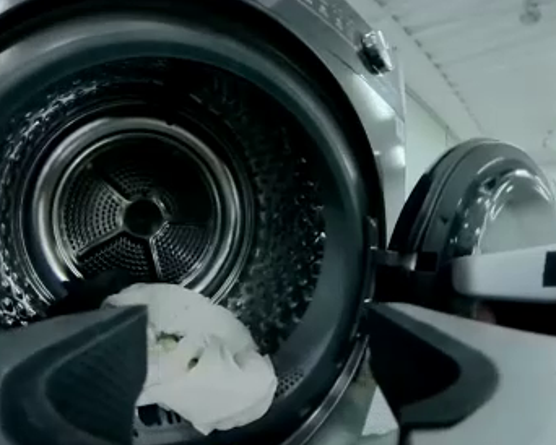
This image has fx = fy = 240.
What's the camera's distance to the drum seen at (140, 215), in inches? 21.5 in.
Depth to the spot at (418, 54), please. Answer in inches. 84.8 in.
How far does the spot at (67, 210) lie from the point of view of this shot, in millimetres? 448 mm.
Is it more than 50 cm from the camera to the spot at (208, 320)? No.
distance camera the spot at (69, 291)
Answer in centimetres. 42.6 cm.
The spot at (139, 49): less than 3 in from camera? No.
